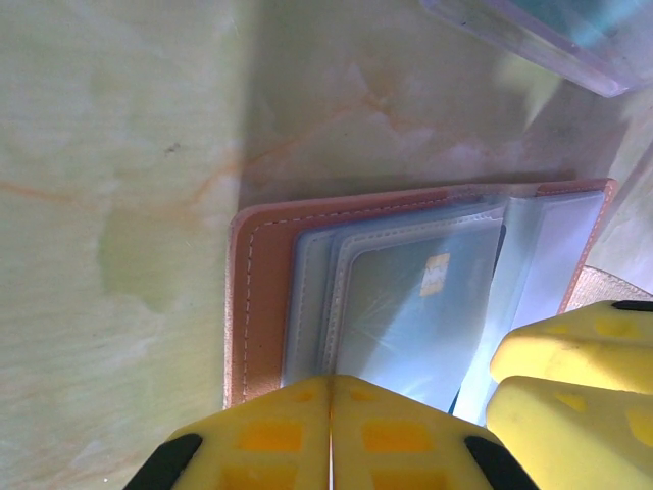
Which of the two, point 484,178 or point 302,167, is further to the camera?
point 484,178

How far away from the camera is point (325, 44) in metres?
0.071

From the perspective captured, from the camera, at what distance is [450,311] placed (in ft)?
0.361

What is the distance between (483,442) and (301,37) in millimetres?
72

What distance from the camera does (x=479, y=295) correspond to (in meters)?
0.115

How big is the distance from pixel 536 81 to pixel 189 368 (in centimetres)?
11.7

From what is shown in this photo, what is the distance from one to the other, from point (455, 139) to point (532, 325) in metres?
0.055

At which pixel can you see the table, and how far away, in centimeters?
(123, 153), 5.9 centimeters

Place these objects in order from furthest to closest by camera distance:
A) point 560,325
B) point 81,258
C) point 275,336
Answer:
point 560,325 > point 275,336 > point 81,258

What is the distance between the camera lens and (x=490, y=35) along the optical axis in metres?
0.095

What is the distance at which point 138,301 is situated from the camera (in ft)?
0.227

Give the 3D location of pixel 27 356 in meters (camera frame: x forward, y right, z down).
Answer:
(0.062, -0.047, 0.018)

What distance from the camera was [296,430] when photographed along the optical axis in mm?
67

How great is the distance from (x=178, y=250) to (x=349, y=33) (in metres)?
0.050

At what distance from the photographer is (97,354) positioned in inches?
2.70

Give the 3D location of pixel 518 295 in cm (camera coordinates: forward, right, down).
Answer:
(13.7, 6.6, 1.7)

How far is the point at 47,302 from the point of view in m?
0.061
